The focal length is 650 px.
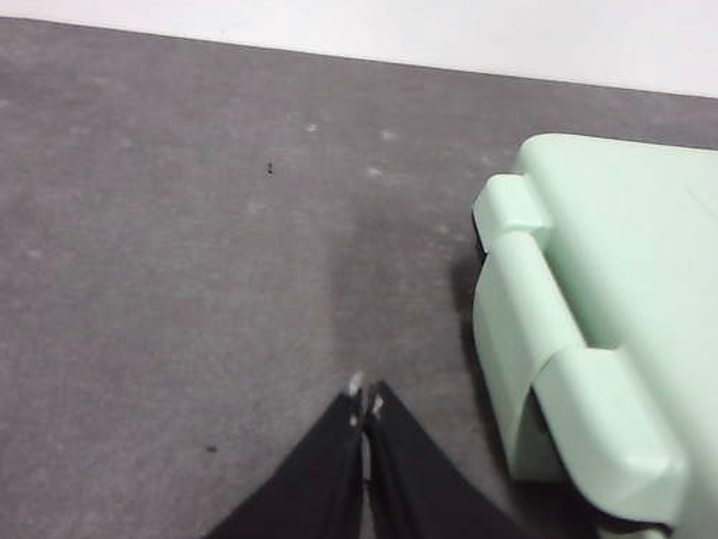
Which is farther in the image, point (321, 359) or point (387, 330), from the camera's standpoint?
point (387, 330)

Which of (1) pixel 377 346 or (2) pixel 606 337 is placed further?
(1) pixel 377 346

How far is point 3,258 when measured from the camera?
33.9cm

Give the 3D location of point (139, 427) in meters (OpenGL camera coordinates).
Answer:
(-0.088, -0.063, -0.265)

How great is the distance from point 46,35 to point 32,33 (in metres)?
0.01

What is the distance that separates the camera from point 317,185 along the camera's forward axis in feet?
1.46

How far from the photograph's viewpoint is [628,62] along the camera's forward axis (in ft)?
2.33

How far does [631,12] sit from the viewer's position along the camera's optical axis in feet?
2.22

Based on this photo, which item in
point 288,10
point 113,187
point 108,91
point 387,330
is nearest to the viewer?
point 387,330

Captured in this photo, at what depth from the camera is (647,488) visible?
17.8 cm

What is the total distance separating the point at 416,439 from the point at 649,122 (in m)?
0.63

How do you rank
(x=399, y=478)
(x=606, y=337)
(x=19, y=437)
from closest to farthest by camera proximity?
(x=399, y=478), (x=606, y=337), (x=19, y=437)

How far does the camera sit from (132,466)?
0.25 meters

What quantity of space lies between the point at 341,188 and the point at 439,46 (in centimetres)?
31.9

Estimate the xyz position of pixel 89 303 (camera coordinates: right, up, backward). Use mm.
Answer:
(-131, -16, -320)

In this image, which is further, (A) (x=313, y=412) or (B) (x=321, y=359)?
(B) (x=321, y=359)

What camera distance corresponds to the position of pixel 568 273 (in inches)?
10.19

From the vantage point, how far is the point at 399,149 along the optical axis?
0.51 metres

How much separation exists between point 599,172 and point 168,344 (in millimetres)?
218

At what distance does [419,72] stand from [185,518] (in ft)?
1.78

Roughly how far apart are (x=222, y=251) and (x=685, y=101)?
1.893 ft

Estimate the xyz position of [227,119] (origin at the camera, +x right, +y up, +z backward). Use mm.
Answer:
(-105, 120, -517)

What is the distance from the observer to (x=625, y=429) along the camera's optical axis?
0.608 ft
